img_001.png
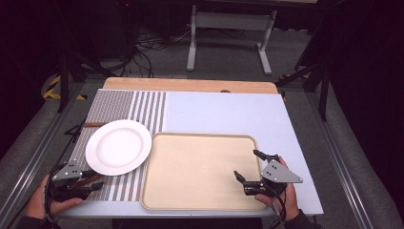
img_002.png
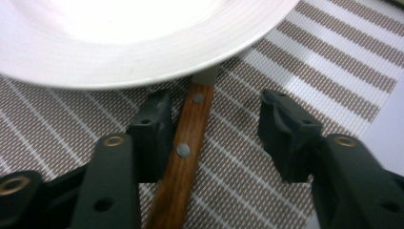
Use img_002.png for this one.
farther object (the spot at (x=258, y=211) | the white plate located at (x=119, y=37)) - the white plate located at (x=119, y=37)
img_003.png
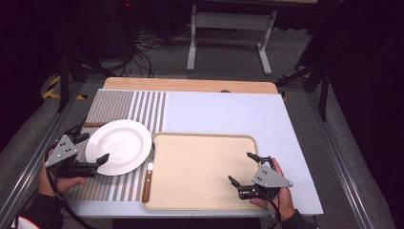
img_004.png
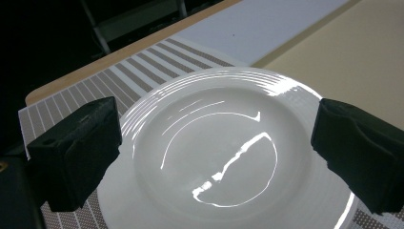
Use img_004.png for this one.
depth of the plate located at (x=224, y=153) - 20 cm
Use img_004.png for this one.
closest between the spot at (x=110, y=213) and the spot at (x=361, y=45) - the spot at (x=110, y=213)
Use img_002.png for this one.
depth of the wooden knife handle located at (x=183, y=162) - 9 cm
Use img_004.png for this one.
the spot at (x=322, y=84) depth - 25 cm
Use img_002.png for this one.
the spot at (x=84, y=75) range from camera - 8 cm
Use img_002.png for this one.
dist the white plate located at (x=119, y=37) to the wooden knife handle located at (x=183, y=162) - 8 cm
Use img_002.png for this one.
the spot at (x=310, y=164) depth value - 7 cm
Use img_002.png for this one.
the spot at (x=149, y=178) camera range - 8 cm
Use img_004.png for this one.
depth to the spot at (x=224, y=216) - 15 cm
